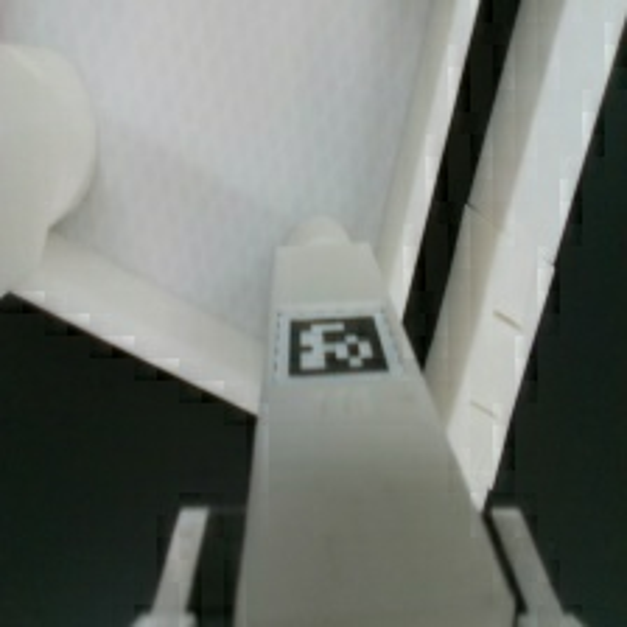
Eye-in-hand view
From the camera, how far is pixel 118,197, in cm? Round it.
~16 cm.
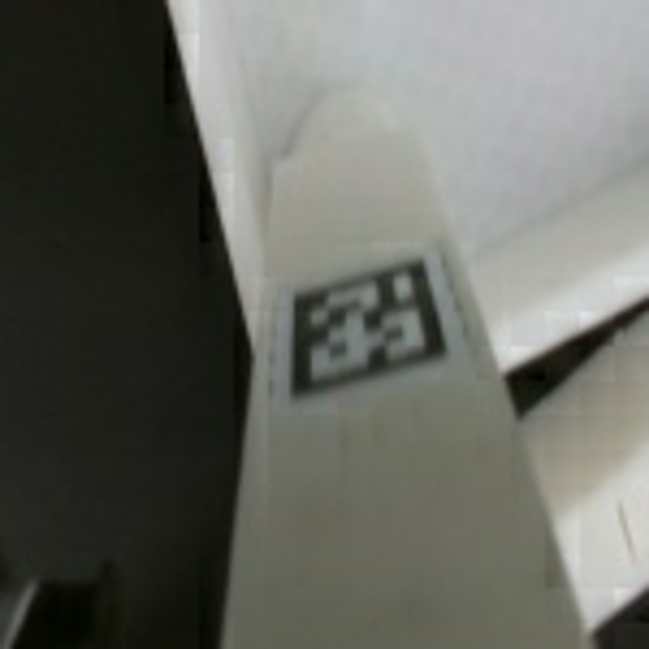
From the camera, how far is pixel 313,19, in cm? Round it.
~16 cm.
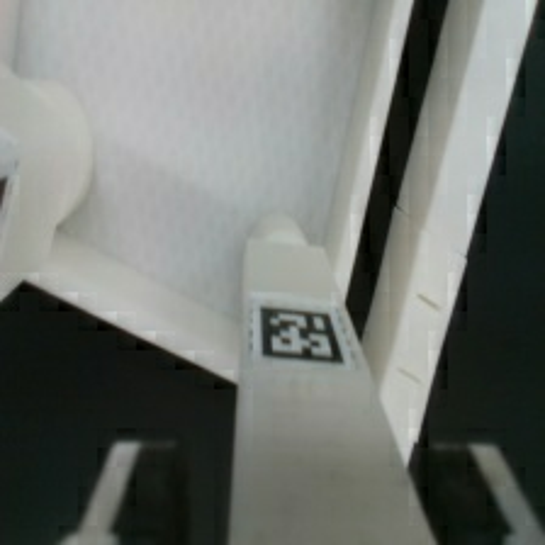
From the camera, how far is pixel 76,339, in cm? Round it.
~18 cm.
